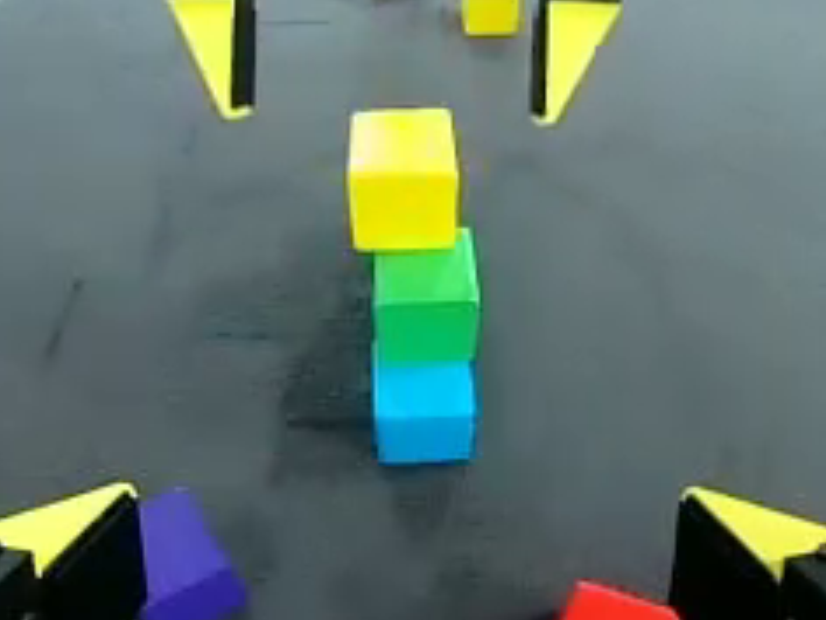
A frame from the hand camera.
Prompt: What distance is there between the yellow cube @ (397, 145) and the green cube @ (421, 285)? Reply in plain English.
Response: The segment joining the yellow cube @ (397, 145) and the green cube @ (421, 285) has a length of 41 millimeters.

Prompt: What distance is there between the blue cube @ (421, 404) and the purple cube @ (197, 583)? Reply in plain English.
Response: The segment joining the blue cube @ (421, 404) and the purple cube @ (197, 583) has a length of 84 millimeters.

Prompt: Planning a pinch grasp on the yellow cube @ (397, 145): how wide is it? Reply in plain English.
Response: The yellow cube @ (397, 145) is roughly 30 millimeters across.

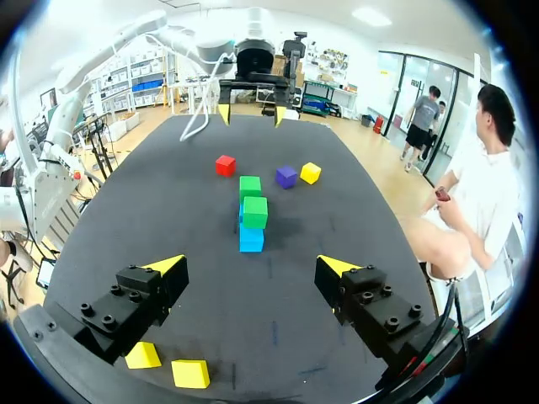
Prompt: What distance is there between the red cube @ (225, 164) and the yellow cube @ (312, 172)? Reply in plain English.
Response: The segment joining the red cube @ (225, 164) and the yellow cube @ (312, 172) has a length of 176 millimeters.

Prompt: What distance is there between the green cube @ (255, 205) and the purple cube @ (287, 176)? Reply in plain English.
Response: The segment joining the green cube @ (255, 205) and the purple cube @ (287, 176) has a length of 132 millimeters.

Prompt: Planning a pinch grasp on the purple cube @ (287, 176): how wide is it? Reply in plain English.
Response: The purple cube @ (287, 176) is roughly 41 millimeters across.

